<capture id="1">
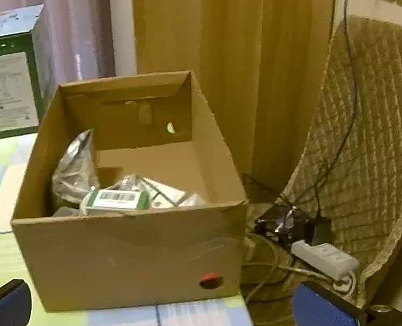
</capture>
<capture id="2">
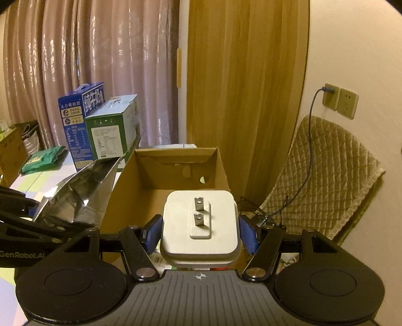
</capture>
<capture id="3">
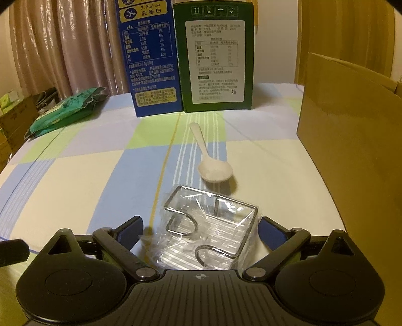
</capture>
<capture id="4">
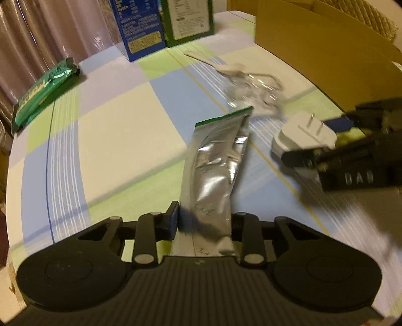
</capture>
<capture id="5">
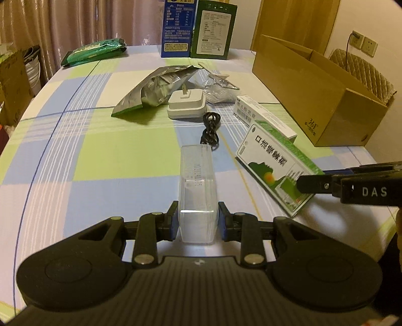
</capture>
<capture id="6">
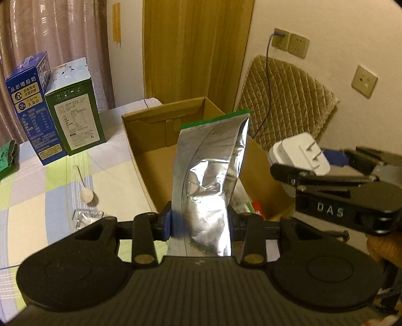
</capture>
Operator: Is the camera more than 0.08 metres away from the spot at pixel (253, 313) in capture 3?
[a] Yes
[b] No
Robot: [b]
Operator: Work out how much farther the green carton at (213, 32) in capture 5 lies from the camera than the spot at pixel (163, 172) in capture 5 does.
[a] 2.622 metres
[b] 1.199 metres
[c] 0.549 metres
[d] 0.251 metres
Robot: [d]
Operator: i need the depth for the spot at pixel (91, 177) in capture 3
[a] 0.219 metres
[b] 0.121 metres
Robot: [a]
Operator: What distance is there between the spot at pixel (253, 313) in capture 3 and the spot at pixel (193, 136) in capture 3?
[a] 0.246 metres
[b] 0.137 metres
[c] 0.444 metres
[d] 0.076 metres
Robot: [a]
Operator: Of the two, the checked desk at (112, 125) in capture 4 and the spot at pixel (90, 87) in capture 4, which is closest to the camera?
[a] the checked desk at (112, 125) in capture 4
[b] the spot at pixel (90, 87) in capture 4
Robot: [a]
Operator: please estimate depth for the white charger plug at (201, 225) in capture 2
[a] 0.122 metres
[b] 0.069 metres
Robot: [a]
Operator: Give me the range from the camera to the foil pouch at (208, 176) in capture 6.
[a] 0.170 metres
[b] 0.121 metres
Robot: [b]
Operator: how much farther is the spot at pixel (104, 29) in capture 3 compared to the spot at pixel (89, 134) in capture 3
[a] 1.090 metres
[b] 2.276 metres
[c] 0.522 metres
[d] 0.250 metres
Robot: [c]
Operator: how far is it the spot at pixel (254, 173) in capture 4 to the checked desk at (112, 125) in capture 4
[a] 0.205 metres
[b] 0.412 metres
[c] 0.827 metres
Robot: [a]
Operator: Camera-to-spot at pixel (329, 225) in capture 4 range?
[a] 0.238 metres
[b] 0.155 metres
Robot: [b]
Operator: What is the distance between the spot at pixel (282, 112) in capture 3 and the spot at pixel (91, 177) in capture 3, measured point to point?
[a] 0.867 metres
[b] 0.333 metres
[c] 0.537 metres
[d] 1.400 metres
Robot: [b]
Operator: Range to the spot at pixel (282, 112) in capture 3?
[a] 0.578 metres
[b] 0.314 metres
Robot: [b]
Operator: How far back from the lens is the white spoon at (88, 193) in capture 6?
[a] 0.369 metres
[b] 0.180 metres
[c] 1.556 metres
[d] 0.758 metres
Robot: [a]
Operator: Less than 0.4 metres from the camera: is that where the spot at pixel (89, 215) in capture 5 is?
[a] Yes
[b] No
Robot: [a]
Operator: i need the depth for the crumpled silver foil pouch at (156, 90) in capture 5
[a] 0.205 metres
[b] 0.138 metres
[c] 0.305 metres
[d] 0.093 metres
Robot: [c]
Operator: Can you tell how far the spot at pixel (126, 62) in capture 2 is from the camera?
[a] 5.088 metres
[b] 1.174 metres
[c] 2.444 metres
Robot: [b]
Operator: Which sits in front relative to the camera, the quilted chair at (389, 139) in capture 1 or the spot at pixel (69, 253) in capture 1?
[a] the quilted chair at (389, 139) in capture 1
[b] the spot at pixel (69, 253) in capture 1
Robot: [b]
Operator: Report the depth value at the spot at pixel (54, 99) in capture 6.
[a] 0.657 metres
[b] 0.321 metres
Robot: [b]
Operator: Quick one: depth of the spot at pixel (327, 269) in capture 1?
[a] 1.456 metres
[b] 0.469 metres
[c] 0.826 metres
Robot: [c]
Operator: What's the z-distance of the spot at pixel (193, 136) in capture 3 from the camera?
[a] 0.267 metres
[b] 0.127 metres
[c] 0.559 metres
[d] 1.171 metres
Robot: [a]
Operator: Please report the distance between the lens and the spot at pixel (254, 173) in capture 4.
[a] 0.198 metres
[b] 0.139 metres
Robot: [a]
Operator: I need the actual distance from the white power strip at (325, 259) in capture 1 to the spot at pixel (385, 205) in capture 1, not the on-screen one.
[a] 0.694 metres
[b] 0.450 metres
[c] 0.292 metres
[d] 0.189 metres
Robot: [d]
